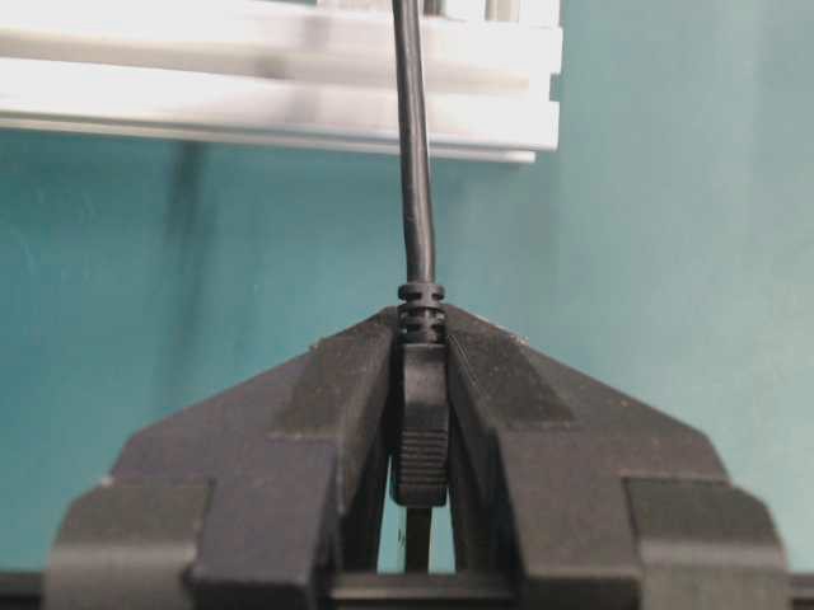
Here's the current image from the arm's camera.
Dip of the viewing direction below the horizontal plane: 81°
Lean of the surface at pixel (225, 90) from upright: 85°
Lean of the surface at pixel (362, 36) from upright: 59°
